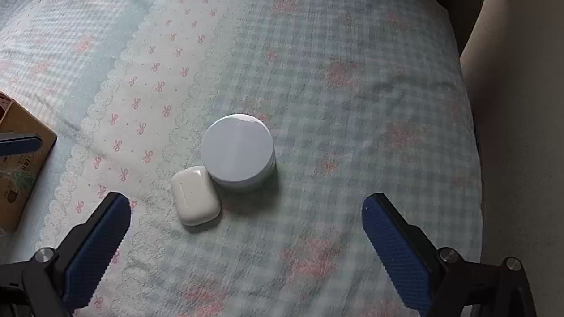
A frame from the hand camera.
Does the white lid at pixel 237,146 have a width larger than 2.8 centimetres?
yes
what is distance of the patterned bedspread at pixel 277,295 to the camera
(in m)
0.208 metres
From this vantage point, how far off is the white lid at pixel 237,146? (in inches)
9.8 inches
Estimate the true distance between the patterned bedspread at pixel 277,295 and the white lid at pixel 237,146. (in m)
0.144 metres
